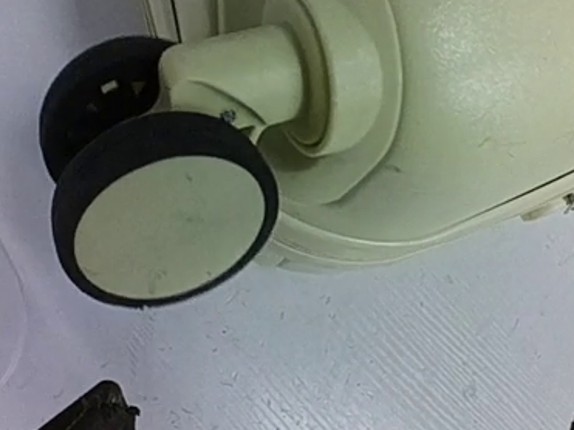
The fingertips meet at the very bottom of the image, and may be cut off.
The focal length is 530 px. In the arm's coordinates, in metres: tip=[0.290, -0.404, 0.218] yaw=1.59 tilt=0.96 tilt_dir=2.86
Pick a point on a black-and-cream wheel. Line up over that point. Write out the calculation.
Black-and-cream wheel: at (167, 203)
Going straight down, the gripper lands at: (212, 395)
Offset right in the image ≈ -0.038 m
Offset up in the image ≈ 0.044 m
Image right, in the arm's axes = (cos(yaw), sin(yaw)) = (cos(1.59), sin(1.59)) = (-0.019, 1.000)
Image up, in the arm's axes = (-sin(yaw), cos(yaw)) = (-1.000, -0.019)
Move = offset right × image right + offset up × image up = -0.038 × (-0.019, 1.000) + 0.044 × (-1.000, -0.019) = (-0.043, -0.039) m
Target = tip + move = (0.290, -0.404) + (-0.043, -0.039) = (0.247, -0.443) m
Length of the move = √((-0.043)² + (-0.039)²) = 0.058 m
Lined up to begin with (within 0.02 m)? 0.058 ≥ 0.02, so no
